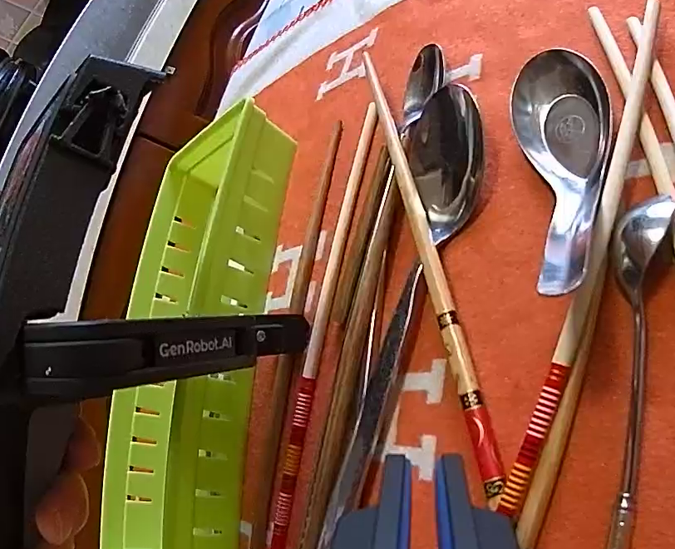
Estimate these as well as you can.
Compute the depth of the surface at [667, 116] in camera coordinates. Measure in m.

0.141 meters

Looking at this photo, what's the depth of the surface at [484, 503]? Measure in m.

0.152 meters

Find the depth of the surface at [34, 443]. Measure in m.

0.140 meters

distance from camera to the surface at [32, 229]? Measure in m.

0.128 meters

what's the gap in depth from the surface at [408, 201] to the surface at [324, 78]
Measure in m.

0.130 meters

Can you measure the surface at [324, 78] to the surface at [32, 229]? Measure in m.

0.253 meters

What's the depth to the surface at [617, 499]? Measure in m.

0.116 meters

